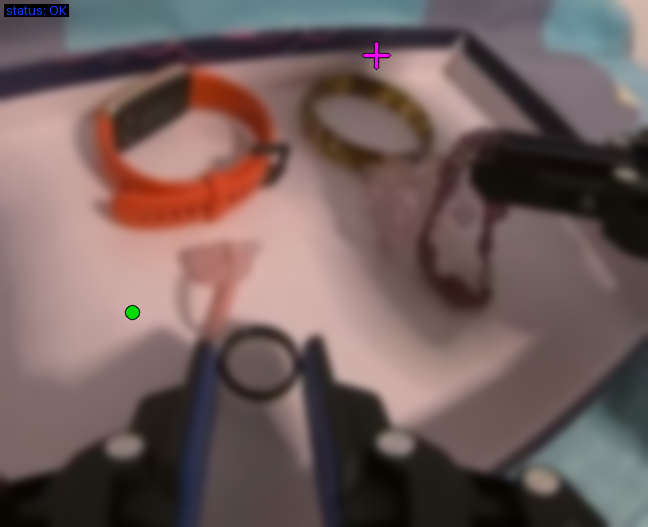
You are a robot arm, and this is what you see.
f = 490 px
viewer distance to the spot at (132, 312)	0.136 metres
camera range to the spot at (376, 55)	0.232 metres
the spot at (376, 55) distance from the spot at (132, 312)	0.177 metres
